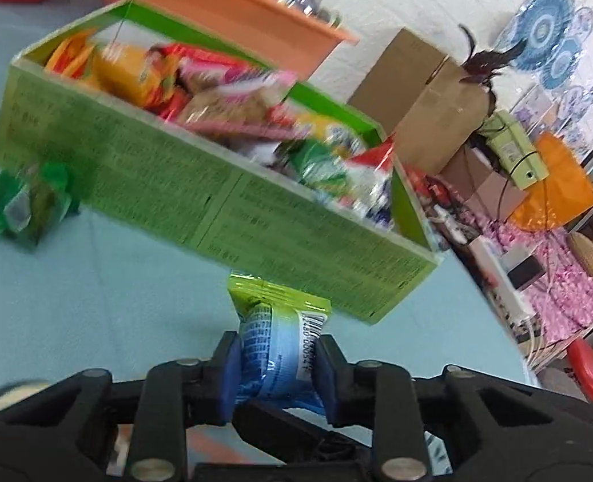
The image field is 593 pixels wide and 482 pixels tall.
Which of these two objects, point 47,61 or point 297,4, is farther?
point 297,4

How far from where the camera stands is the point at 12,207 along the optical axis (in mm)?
160

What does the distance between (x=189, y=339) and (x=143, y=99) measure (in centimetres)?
14.7

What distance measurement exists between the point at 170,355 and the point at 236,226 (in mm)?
81

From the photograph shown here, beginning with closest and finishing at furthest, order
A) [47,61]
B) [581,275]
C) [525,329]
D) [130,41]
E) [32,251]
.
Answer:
[32,251] → [47,61] → [130,41] → [525,329] → [581,275]

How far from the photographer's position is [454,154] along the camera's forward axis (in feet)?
3.181

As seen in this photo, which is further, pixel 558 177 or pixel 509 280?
pixel 558 177

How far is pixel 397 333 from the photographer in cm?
30.5

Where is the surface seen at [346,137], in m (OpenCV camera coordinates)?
(0.043, -0.088, 0.356)

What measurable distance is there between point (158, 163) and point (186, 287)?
69 millimetres

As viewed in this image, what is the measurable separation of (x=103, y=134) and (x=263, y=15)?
11.39 inches

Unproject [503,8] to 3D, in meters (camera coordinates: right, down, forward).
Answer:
(0.525, -0.582, 0.862)

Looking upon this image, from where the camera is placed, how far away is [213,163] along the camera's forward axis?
0.678 ft

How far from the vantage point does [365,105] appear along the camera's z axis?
0.875 meters

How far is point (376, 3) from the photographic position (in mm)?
739

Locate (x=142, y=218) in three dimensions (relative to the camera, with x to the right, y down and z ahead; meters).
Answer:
(-0.086, -0.013, 0.229)

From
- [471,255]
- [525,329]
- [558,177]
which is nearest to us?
[525,329]

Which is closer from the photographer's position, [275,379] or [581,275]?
[275,379]

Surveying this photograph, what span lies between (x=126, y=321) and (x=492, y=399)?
164mm

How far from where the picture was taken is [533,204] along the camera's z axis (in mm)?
1168

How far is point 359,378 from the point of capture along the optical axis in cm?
10.5

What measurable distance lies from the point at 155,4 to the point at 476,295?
457 mm

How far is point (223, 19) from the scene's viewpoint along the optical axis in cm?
39.9
